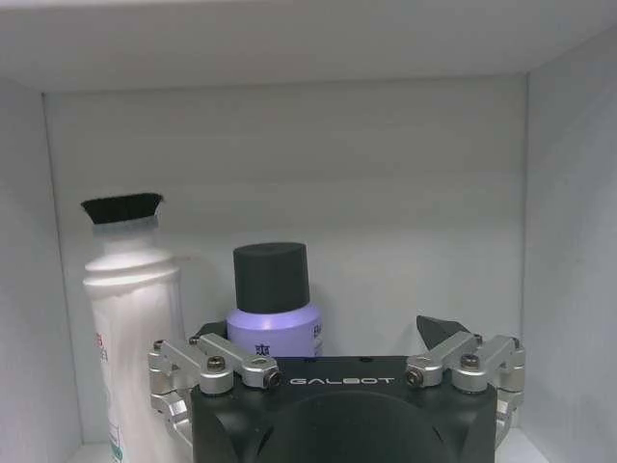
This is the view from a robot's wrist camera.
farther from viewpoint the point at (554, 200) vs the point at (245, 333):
The point at (554, 200).
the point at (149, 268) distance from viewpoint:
15.5 centimeters.
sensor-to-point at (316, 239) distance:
21.4 centimeters.
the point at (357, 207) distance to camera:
21.2 centimeters.
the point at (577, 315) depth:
17.0 centimeters.
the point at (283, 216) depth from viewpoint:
21.3 centimeters.
